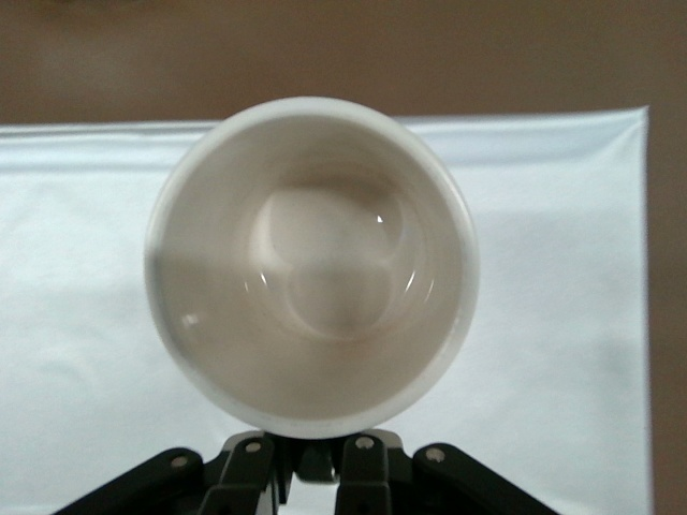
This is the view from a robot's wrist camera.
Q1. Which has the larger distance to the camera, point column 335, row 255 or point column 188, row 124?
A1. point column 188, row 124

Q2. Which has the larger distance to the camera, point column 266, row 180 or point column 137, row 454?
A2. point column 137, row 454

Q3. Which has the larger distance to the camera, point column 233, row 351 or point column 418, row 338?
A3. point column 418, row 338

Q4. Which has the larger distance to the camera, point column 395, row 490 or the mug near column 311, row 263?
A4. the mug near column 311, row 263

